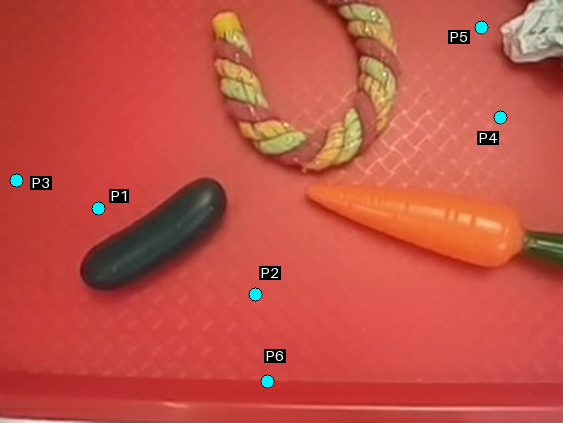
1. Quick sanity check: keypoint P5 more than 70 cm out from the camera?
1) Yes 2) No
2) No
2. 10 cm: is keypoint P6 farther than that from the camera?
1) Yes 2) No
1) Yes
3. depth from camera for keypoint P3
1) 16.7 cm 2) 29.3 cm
2) 29.3 cm
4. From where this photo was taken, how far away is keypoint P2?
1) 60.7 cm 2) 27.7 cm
2) 27.7 cm
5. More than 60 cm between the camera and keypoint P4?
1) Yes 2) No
2) No
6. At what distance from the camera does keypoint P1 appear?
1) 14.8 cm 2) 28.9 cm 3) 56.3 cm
2) 28.9 cm
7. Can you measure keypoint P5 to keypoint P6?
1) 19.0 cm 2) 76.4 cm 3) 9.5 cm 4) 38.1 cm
1) 19.0 cm
